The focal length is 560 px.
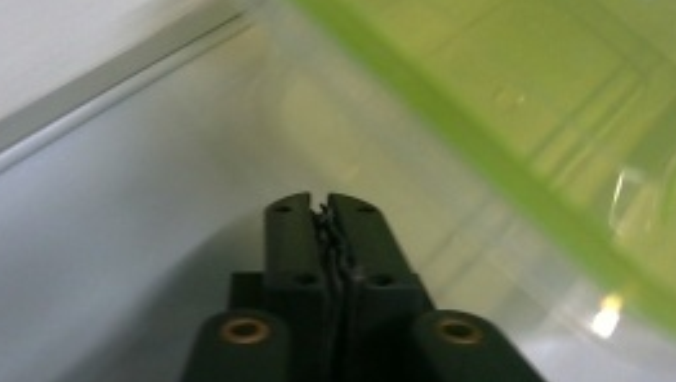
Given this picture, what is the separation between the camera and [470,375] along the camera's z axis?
64mm

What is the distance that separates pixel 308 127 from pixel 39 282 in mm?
71

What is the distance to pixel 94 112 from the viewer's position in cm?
12.2

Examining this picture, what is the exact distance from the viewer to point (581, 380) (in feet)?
0.383

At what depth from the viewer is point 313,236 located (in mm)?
91

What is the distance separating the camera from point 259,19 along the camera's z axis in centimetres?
14.8

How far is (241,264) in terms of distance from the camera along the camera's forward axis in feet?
0.382

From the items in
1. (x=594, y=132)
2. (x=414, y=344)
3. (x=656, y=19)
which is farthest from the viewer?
(x=656, y=19)

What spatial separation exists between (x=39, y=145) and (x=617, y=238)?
13.5 cm

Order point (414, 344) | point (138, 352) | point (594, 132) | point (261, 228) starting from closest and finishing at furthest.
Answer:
point (414, 344)
point (138, 352)
point (261, 228)
point (594, 132)

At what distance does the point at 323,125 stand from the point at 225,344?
8.3 cm

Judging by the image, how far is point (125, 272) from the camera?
108 millimetres

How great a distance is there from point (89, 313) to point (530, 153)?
11.1 cm

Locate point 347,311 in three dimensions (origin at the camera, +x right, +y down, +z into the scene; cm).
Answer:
(0.1, 1.7, 7.8)

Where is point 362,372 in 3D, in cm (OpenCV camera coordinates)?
(0.3, 2.5, 7.7)

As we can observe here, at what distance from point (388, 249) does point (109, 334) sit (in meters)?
0.056

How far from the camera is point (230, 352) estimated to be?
2.55 inches

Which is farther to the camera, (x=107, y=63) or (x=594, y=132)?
(x=594, y=132)

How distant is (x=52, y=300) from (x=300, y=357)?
55 mm

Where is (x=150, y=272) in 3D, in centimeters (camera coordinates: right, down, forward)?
(-3.8, 1.6, 10.9)

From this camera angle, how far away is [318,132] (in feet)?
0.456

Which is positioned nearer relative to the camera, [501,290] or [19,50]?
[19,50]

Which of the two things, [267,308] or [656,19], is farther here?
[656,19]
